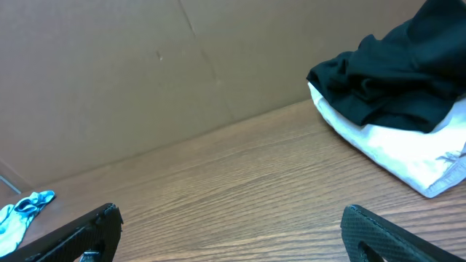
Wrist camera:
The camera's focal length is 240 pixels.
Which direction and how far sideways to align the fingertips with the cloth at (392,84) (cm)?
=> right: 19.1
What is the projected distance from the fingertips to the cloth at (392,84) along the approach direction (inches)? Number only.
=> 8.1
